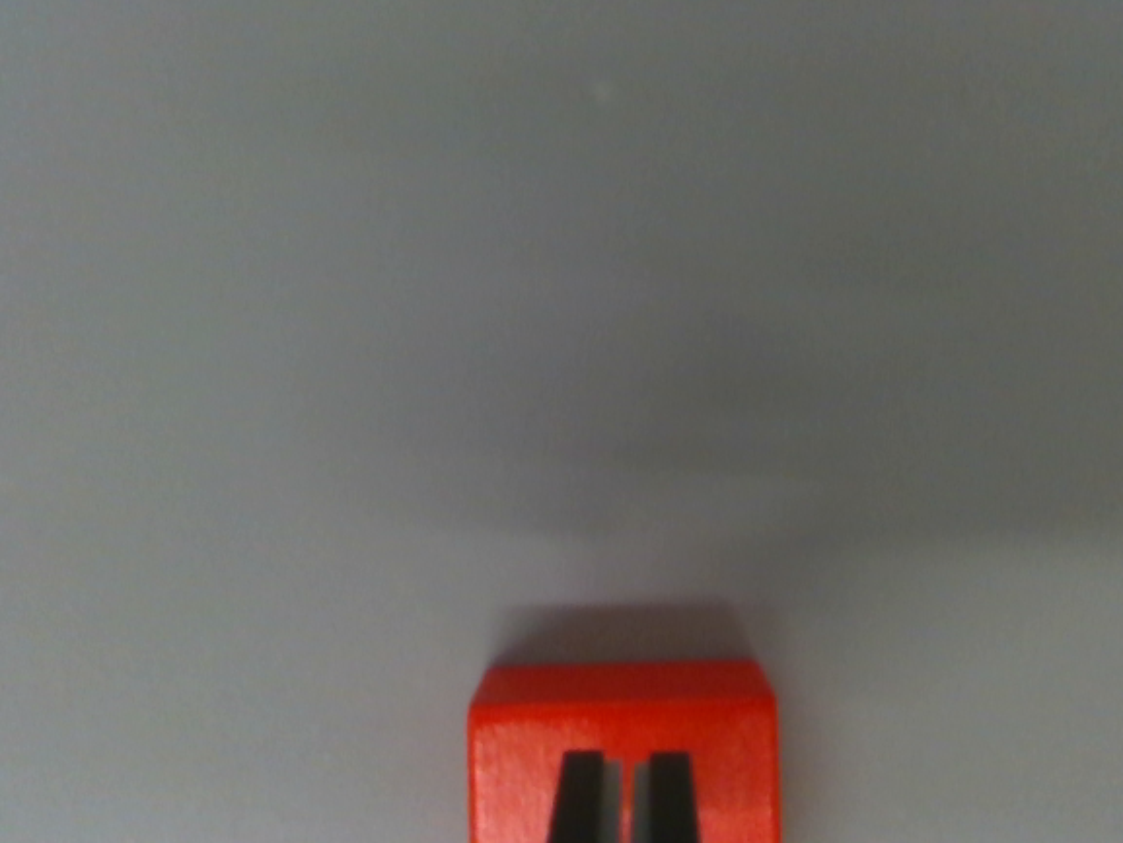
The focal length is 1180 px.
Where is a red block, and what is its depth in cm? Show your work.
Position in the image: (711, 711)
Opposite edges: (470, 751), (777, 751)
Size in pixels = 777 - 470 = 307 px
Actual size: about 4.3 cm
Distance = focal length * actual size / size in pixels = 1180 * 4.3 / 307 = 16.5 cm
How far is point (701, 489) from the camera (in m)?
0.190
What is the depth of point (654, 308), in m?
0.189
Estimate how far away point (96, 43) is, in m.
0.186
